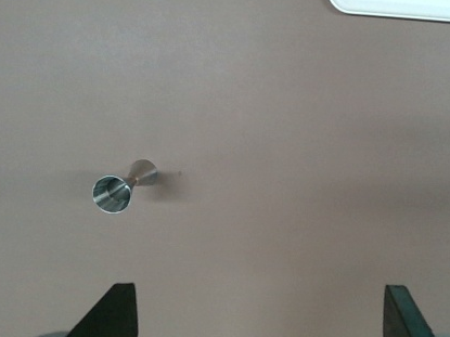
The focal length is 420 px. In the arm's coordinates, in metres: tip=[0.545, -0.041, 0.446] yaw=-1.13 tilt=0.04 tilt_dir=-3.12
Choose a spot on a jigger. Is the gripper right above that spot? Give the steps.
Jigger: at (117, 191)
Where the gripper would land: (284, 154)
Error right in the picture: about -0.207 m
Error up in the picture: about -0.028 m
Picture right, in the arm's axes = (cos(yaw), sin(yaw)) = (cos(-1.13), sin(-1.13)) = (0.427, -0.904)
Picture up, in the arm's axes = (-sin(yaw), cos(yaw)) = (0.904, 0.427)
Move = error right * picture right + error up * picture up = -0.207 * (0.427, -0.904) + (-0.028) * (0.904, 0.427) = (-0.114, 0.175) m
Target = tip + move = (0.545, -0.041) + (-0.114, 0.175) = (0.431, 0.134) m
Distance to move = sqrt((-0.114)^2 + 0.175^2) = 0.209 m
Lined up (within 0.02 m)? 0.209 >= 0.02, so no
